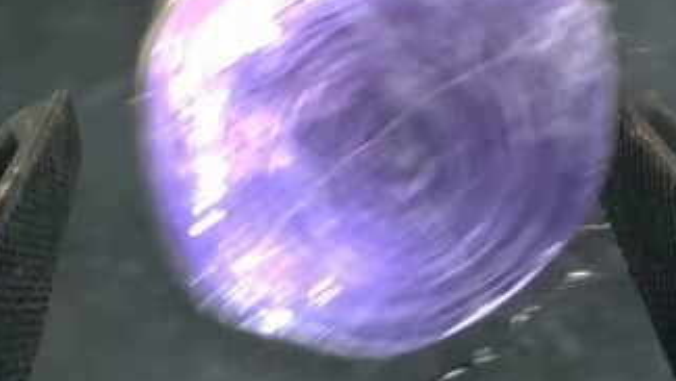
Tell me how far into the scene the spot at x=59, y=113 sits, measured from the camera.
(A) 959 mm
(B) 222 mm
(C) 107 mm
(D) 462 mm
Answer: C
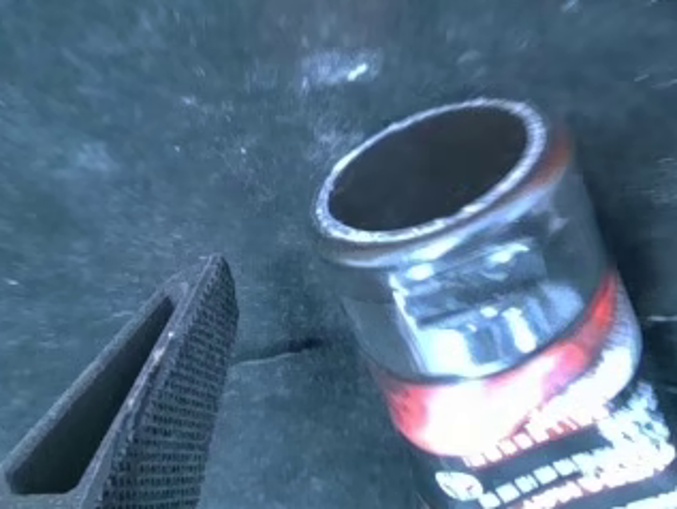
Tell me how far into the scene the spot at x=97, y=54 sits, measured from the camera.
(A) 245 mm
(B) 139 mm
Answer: B
